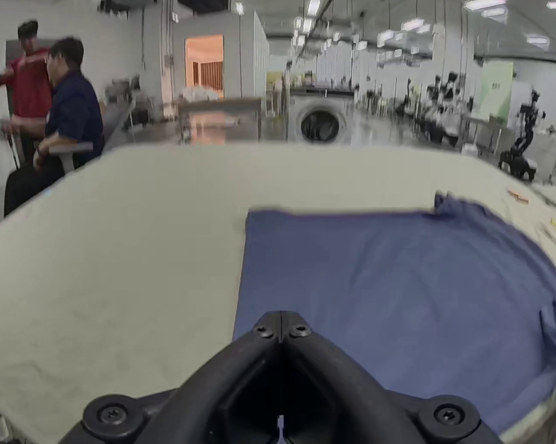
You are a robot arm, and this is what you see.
Q: How much deeper does the point at (215, 49) sit in the image than the point at (178, 204) (centimetres)? Reply in plain English.
A: It's 498.1 centimeters farther away.
Q: Please compute the straight-line distance between the point at (180, 295) and the point at (252, 196). Use centimetres. Reply in plain English.
A: They're about 33.0 centimeters apart.
Q: Compared with the point at (75, 207), is the point at (456, 155) closer to the camera?
A: No
Q: I'm trying to tell which is farther from the camera, the point at (100, 43) or the point at (180, 295). Reply in plain English.
A: The point at (100, 43) lies farther out.
Q: For this image, determine the depth of the point at (252, 196). Use centimetres. Reply in plain English.
A: It's roughly 59.6 centimeters from the lens.
